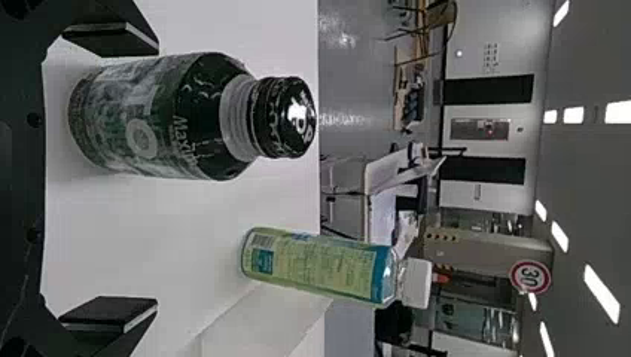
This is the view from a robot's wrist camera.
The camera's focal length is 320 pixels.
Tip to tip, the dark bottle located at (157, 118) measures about 13.5 cm.
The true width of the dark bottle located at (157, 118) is 6.0 cm.
